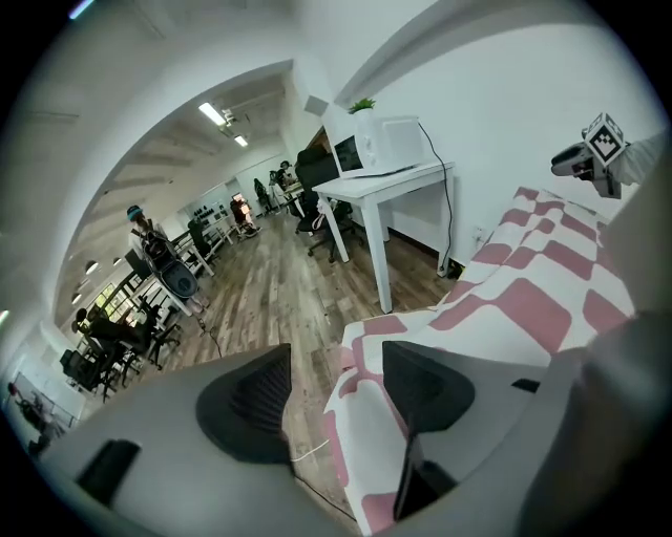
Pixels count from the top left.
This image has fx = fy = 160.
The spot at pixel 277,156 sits 4.350m from the camera.
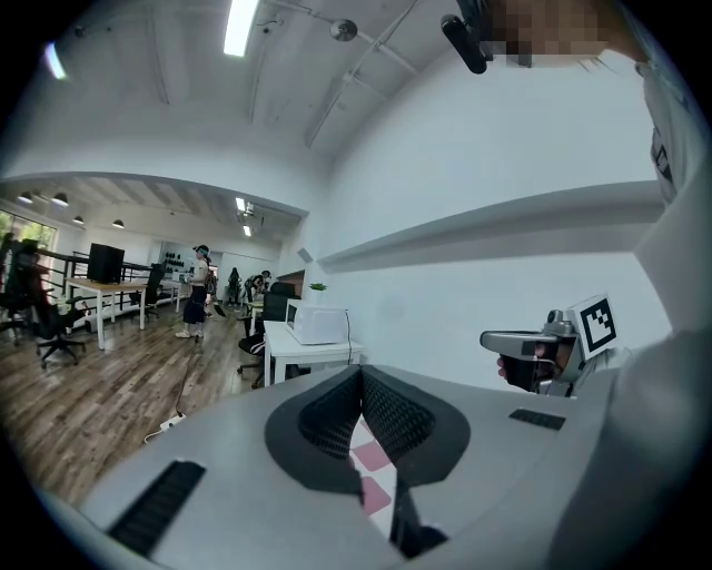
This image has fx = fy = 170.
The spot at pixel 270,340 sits 0.968m from the camera.
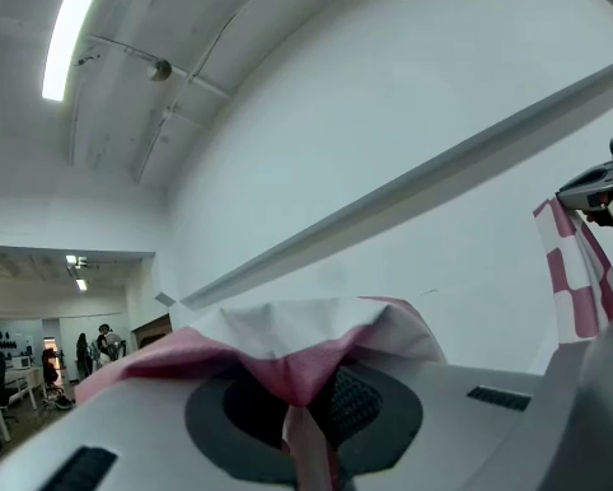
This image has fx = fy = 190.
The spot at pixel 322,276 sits 1.100m from the camera.
